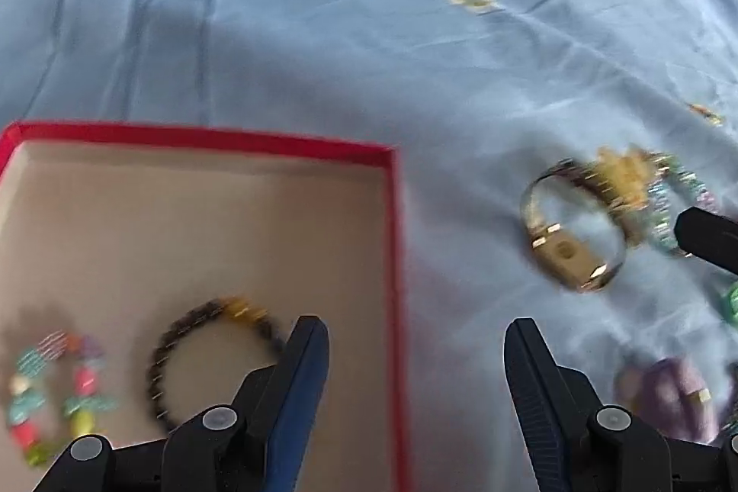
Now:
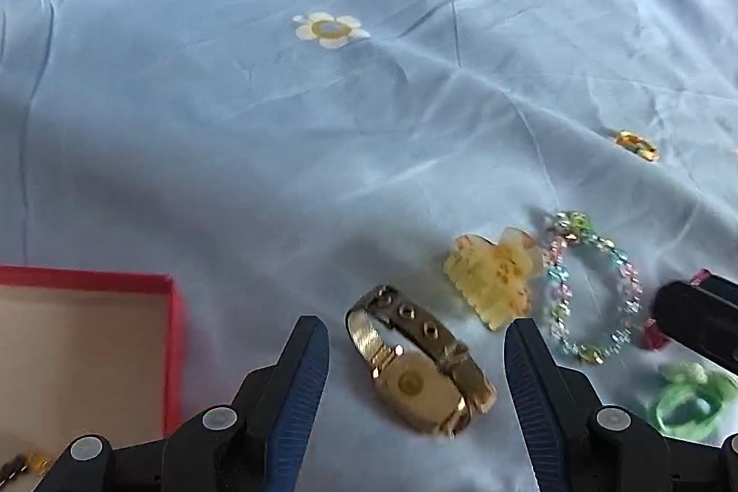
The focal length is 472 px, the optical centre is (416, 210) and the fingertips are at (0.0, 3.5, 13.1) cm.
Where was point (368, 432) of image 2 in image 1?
[535, 284]
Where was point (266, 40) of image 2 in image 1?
out of view
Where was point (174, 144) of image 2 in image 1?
[363, 63]
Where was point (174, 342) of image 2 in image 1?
[396, 200]
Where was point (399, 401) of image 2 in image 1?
[557, 263]
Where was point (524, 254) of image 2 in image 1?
[640, 166]
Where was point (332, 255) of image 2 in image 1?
[501, 157]
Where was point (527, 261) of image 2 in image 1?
[643, 171]
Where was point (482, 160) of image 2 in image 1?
[602, 106]
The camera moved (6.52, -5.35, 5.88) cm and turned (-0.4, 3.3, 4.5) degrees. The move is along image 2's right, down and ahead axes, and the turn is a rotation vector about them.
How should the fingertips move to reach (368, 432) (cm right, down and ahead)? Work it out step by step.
In image 1: (535, 284)
Lens distortion: too large to triangulate
Depth ≈ 16.2 cm
Right of the camera ≈ -1.8 cm
Down from the camera ≈ 8.3 cm
Offset = (right, down, depth) - fingertips = (-1.8, 8.3, 16.2) - (0.0, 3.5, 13.1) = (-1.8, 4.8, 3.1) cm
Would the fingertips close on that exact spot? no
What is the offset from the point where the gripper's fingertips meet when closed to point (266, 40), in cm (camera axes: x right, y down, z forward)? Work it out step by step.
In image 1: out of view, so can't triangulate
Depth ≈ 26.4 cm
Right of the camera ≈ -9.2 cm
Down from the camera ≈ -10.4 cm
Offset = (right, down, depth) - fingertips = (-9.2, -10.4, 26.4) - (0.0, 3.5, 13.1) = (-9.2, -13.9, 13.3) cm
Would the fingertips close on that exact spot? no
